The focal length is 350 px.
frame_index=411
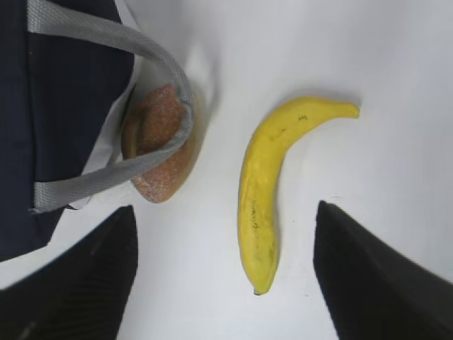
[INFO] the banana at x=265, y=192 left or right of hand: right
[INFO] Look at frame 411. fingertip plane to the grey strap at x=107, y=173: 12.7 cm
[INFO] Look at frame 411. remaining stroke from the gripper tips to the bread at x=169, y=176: 18.7 cm
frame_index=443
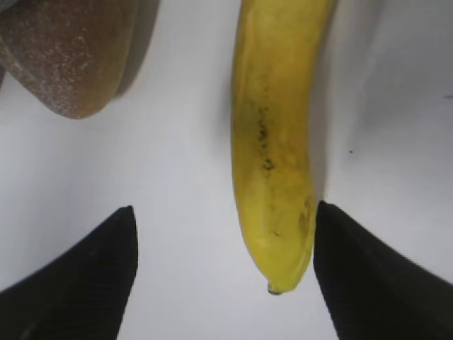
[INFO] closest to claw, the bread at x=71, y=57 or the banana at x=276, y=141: the banana
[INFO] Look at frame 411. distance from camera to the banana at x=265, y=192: 32.2 cm
